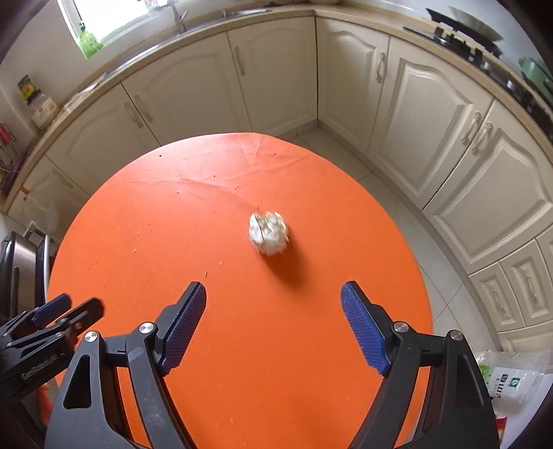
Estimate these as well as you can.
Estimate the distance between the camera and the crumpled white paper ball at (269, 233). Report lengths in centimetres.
17.3 cm.
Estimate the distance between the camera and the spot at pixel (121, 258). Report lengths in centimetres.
21.8 cm.
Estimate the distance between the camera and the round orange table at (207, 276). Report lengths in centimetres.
19.4 cm.
